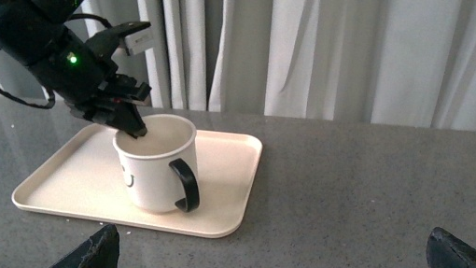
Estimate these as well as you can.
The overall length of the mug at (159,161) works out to 12.1 centimeters.
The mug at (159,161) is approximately 8.2 centimeters in width.
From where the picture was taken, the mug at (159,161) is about 39.1 centimeters away.
